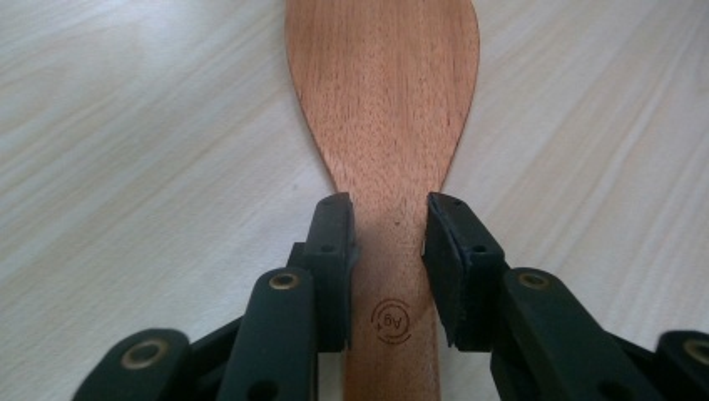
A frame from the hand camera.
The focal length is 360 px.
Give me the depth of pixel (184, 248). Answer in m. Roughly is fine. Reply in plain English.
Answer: The depth of pixel (184, 248) is 0.11 m.
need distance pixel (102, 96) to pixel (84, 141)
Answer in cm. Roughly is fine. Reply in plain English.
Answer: The real-world distance between pixel (102, 96) and pixel (84, 141) is approximately 2 cm.
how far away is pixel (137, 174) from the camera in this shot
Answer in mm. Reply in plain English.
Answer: Pixel (137, 174) has a depth from the camera of 118 mm.
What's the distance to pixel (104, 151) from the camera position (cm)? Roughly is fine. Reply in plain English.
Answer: In this image, the depth of pixel (104, 151) is roughly 12 cm.
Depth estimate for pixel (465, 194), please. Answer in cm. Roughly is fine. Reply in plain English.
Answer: The distance from the camera to pixel (465, 194) is 12 cm.
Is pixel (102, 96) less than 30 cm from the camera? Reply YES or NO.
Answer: YES.
